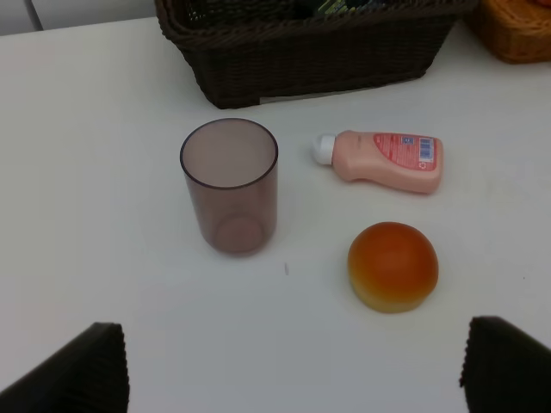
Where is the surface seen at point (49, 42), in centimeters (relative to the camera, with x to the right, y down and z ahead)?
(-25.8, -18.8, 59.1)

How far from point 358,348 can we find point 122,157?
277 mm

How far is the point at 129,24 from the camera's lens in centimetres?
61.3

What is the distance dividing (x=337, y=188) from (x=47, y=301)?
25.6 centimetres

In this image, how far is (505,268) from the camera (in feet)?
1.389

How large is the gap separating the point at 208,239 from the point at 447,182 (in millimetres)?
222

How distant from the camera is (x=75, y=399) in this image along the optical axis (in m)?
0.087

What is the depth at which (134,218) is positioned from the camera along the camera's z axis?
0.451 metres

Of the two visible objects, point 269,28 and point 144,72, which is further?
point 144,72

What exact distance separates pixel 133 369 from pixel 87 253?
111mm

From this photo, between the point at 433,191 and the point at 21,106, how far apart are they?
1.350 feet

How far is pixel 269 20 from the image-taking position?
0.598 meters

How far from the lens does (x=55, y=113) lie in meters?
0.526

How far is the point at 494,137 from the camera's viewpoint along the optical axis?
0.510 m

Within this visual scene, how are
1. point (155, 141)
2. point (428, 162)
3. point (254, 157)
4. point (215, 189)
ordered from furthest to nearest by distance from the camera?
point (155, 141)
point (428, 162)
point (254, 157)
point (215, 189)

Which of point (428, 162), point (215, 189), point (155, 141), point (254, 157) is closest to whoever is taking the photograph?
point (215, 189)

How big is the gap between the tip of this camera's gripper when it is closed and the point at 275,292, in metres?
0.288

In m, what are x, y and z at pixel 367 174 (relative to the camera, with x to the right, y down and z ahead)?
(0.077, -0.032, 0.460)

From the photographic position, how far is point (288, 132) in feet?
1.689

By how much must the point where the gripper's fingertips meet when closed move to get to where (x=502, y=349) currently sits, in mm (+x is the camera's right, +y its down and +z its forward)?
(43, -1, -15)

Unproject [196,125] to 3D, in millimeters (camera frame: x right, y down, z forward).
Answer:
(-83, -84, 519)

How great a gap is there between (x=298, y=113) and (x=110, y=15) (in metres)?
0.277

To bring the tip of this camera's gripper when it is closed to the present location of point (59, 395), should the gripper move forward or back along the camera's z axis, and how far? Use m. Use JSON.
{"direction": "back", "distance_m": 0.042}

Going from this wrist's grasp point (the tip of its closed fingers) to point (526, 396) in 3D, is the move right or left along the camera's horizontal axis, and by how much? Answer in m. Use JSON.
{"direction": "right", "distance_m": 0.044}

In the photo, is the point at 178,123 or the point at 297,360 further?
the point at 178,123

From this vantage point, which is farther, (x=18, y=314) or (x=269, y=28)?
(x=269, y=28)

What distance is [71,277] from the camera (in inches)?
16.42
